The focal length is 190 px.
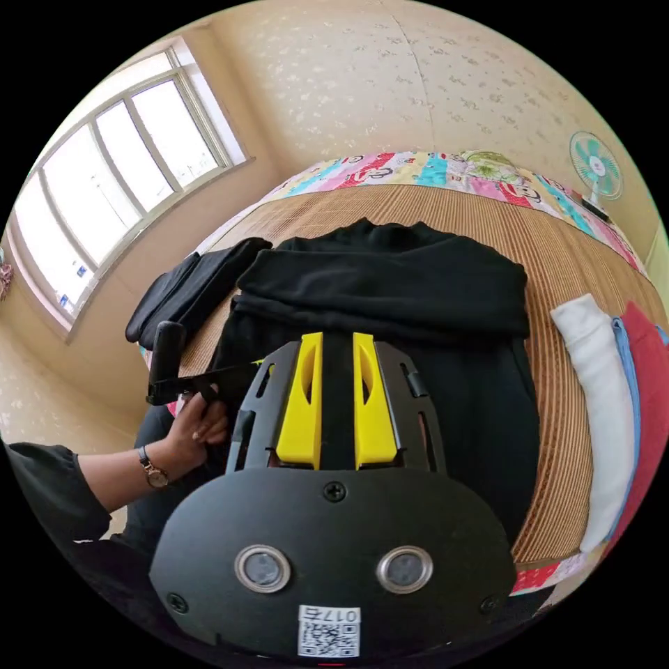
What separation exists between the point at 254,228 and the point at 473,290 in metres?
0.893

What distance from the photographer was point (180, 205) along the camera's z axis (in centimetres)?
106.4

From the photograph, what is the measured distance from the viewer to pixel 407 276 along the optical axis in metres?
0.299

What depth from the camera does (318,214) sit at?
0.625 metres

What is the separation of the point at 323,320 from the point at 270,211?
886mm

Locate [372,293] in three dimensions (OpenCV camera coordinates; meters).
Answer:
(0.062, -0.077, 0.297)

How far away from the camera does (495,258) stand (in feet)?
0.724

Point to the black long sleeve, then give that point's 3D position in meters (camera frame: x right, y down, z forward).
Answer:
(390, 299), at (0.085, -0.063, 0.278)

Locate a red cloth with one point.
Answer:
[648,390]

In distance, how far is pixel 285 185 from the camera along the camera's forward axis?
1166 millimetres

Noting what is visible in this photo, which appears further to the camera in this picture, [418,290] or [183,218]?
[183,218]

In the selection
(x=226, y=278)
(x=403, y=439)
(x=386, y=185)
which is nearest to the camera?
(x=403, y=439)

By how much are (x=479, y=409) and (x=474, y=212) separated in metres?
0.590

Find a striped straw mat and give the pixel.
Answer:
[558,264]

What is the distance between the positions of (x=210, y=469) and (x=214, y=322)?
33.3 cm

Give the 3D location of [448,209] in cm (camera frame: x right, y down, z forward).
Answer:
(35.6, -40.8, 45.8)

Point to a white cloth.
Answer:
(593,403)

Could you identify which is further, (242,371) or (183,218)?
(183,218)

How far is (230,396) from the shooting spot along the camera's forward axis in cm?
27.1

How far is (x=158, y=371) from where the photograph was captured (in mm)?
216

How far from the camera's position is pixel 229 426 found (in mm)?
276
